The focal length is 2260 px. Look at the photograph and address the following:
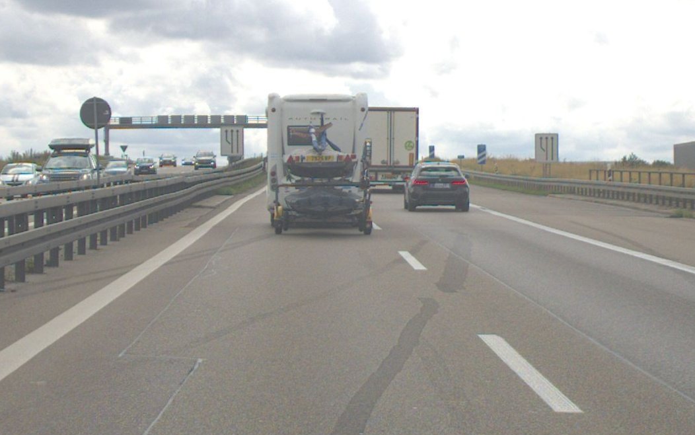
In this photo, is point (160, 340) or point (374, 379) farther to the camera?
point (160, 340)

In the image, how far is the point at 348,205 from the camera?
1656 inches

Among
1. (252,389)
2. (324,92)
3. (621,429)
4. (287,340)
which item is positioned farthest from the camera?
(324,92)

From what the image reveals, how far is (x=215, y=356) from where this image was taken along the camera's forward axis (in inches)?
675

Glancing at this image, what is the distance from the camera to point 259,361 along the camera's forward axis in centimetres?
1671

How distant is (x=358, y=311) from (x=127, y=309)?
2.33m

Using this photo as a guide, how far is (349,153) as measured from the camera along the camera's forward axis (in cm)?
4188

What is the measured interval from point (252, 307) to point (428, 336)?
156 inches

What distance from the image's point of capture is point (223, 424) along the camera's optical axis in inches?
507

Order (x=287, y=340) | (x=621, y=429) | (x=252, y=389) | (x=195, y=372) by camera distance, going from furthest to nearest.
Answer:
(x=287, y=340), (x=195, y=372), (x=252, y=389), (x=621, y=429)

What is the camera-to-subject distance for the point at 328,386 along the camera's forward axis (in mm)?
15063

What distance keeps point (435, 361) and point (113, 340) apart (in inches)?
123

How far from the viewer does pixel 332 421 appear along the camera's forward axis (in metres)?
13.1

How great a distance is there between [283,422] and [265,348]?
15.8 ft

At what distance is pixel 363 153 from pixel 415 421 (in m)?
28.6

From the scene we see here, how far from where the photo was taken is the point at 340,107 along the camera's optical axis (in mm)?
47912

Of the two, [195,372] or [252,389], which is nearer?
[252,389]

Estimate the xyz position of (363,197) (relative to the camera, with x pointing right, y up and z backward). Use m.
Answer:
(0.29, 0.35, -42.08)

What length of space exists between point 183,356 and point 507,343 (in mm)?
2899

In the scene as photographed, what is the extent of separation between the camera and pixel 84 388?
14.9 metres

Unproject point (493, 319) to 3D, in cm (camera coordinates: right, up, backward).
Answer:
(137, -95, -2121)

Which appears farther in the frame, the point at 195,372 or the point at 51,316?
the point at 51,316

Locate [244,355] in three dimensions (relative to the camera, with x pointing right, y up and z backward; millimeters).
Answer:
(-792, -1049, -17370)
